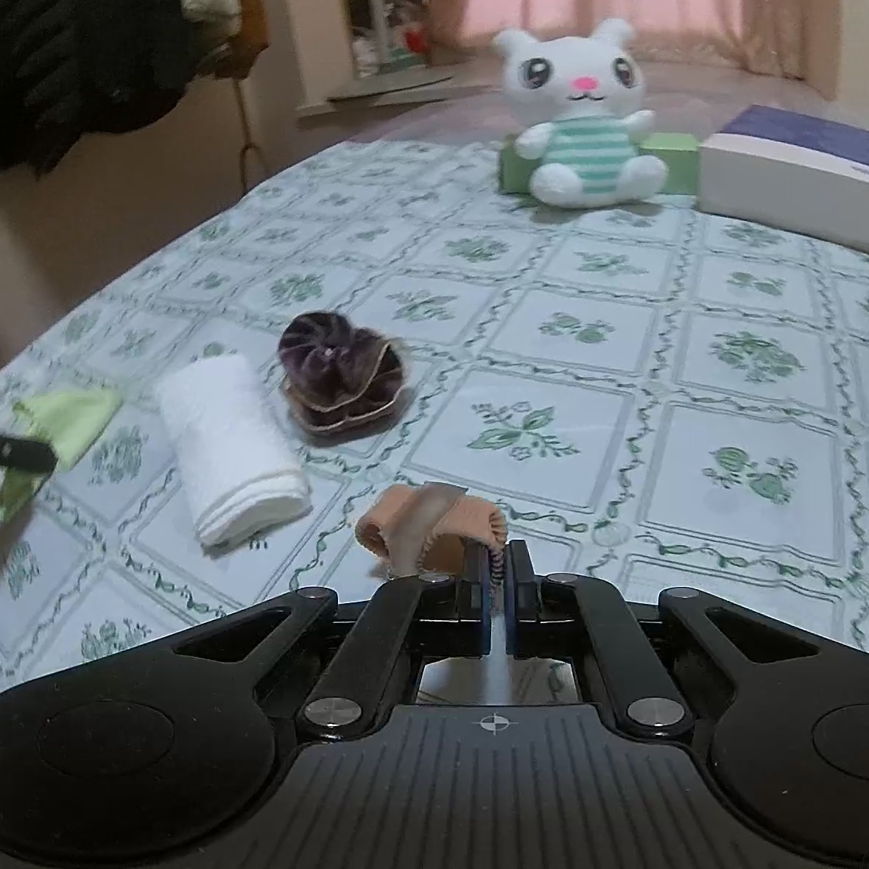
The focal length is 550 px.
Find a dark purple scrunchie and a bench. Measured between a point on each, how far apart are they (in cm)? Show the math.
Dark purple scrunchie: at (341, 375), depth ~ 23.5 cm
Bench: at (568, 369), depth ~ 27.0 cm
Difference across the image ~ 10.4 cm
Depth difference = 27.0 - 23.5 = 3.5 cm
Distance = sqrt(difference across the image**2 + depth difference**2) = sqrt(10.4**2 + 3.5**2) = 11.0 cm
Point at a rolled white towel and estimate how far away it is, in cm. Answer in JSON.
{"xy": [229, 448], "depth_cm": 20.9}
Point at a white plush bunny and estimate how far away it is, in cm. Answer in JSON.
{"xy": [580, 126], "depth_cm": 39.0}
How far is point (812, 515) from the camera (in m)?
0.187
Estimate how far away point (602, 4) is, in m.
1.487
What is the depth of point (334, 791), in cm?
4.7
